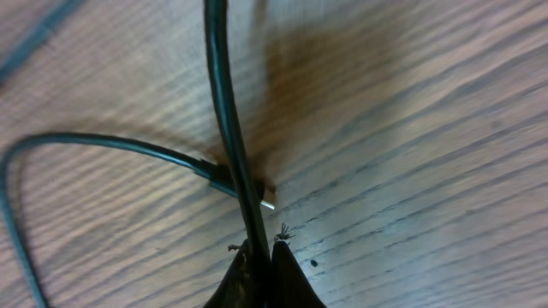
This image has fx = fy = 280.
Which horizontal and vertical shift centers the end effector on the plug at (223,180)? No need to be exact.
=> The alignment correction needed for the plug at (223,180) in the end effector's frame is 2 centimetres to the left and 1 centimetre up.
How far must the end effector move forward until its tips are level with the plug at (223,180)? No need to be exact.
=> Along the tool axis, the plug at (223,180) sits beyond the tool tip by 3 centimetres.
